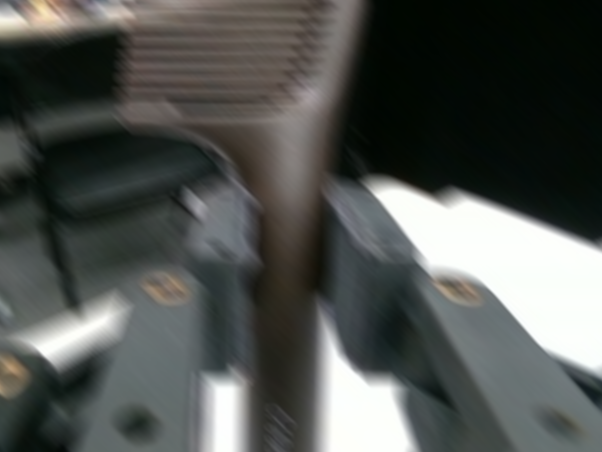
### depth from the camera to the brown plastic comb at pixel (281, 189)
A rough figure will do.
0.10 m

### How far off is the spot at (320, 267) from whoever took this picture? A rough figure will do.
0.10 m

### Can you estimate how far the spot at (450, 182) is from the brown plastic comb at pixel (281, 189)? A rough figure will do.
1.28 m

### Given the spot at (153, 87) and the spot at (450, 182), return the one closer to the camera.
The spot at (153, 87)

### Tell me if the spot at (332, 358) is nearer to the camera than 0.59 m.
Yes

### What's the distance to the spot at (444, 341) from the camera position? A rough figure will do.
0.07 m

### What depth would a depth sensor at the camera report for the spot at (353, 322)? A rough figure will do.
0.09 m

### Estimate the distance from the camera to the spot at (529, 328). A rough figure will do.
0.38 m

